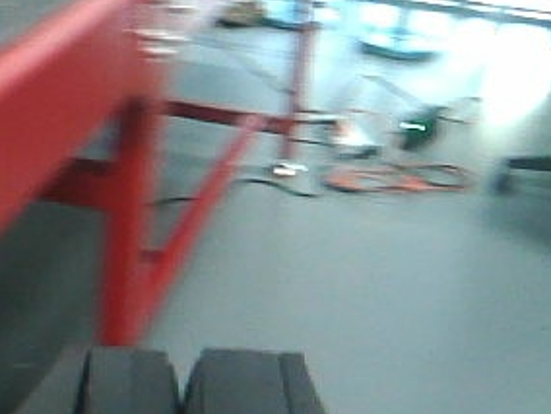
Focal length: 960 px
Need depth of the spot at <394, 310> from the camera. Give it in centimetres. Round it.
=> 191 centimetres
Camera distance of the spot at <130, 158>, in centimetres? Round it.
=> 98 centimetres
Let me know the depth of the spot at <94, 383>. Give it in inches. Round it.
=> 4 inches
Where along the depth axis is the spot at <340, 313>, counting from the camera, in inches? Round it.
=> 74 inches
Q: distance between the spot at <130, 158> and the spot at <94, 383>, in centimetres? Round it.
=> 88 centimetres
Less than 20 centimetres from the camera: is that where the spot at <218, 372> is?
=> yes
